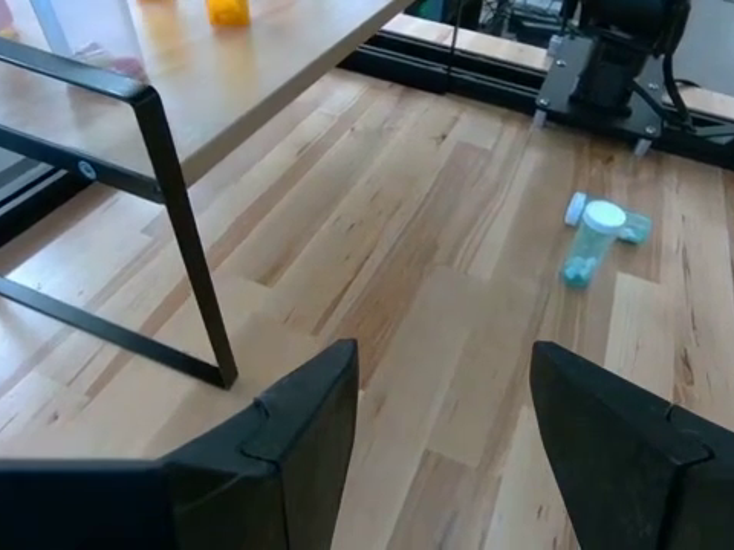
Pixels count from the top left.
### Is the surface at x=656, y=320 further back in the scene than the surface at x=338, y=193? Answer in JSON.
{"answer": false}

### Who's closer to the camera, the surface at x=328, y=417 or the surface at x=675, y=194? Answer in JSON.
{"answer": "surface at x=328, y=417"}

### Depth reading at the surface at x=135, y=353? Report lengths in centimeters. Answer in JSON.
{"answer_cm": 30.7}

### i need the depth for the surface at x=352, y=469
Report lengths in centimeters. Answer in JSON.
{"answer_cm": 26.1}

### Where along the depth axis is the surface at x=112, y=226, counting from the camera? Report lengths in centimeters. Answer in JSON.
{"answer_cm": 38.1}

